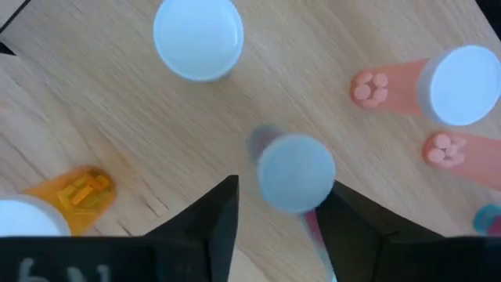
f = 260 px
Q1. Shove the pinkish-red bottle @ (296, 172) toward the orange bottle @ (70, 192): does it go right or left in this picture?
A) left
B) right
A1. A)

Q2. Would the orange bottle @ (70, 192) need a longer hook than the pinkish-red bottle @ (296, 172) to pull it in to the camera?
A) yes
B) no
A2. A)

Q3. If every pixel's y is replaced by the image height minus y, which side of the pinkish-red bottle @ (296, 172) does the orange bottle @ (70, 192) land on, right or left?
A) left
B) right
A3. A)

